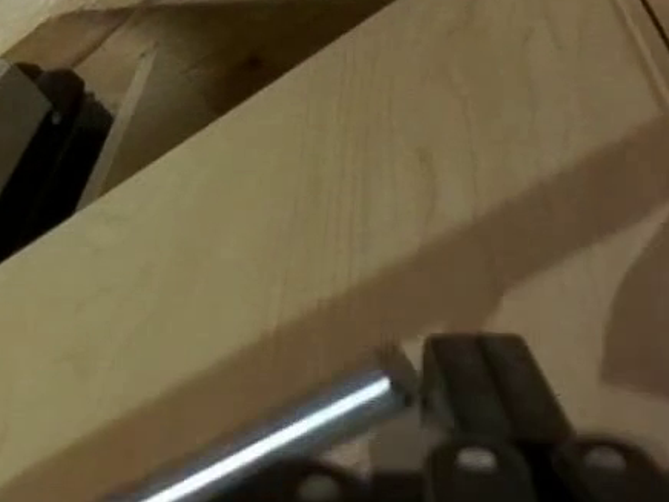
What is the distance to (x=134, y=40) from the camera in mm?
832

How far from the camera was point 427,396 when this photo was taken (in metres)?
0.16

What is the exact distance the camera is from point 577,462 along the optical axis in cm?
12.8

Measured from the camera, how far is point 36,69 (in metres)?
0.83

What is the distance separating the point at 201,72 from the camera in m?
0.84

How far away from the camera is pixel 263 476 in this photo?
0.12 m

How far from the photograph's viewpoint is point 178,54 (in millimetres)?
837

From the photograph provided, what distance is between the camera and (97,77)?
0.85 metres

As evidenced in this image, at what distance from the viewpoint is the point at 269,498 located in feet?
0.39

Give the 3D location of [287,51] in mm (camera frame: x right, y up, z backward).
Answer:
(-36, 147, -835)
